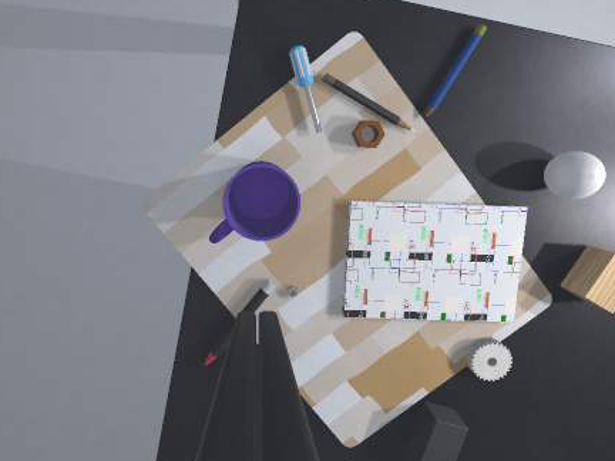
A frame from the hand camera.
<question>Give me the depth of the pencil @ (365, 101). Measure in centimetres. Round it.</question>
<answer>45 centimetres.</answer>
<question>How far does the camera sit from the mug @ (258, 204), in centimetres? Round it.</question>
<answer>It's 46 centimetres away.</answer>
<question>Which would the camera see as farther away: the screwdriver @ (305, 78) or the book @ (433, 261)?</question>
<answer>I think the book.</answer>
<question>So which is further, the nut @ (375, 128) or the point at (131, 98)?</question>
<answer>My answer is the point at (131, 98).</answer>
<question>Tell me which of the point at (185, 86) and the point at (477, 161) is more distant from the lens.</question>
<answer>It would be the point at (185, 86).</answer>
